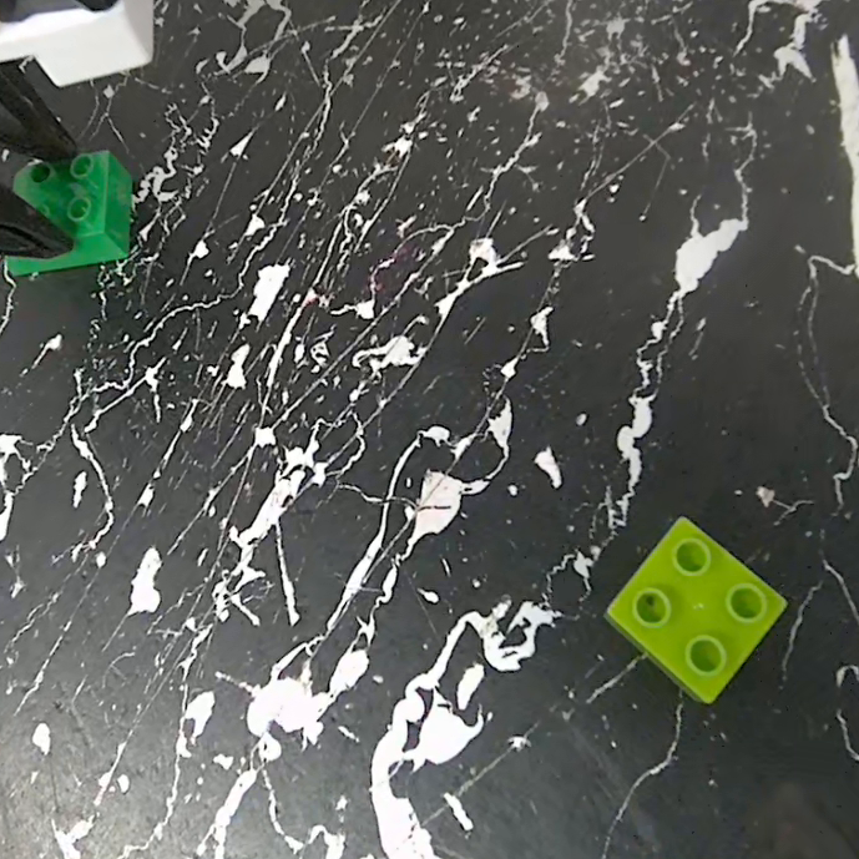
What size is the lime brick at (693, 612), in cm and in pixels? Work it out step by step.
True span ≈ 3.2 cm
Edge pixels: (654, 661), (737, 559)
Span in pixels = √((737 - 654)² + (661 - 559)²) = 132 px
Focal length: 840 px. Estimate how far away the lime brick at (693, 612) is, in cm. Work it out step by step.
Distance = focal length × true span / span in pixels = 840 × 3.2 / 132 = 20.4 cm
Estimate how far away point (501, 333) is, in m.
0.271
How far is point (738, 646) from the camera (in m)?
0.211
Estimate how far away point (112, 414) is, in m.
0.296
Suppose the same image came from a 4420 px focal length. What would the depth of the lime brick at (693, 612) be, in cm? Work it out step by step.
Distance = focal length × true span / span in pixels = 4420 × 3.2 / 132 = 107.2 cm
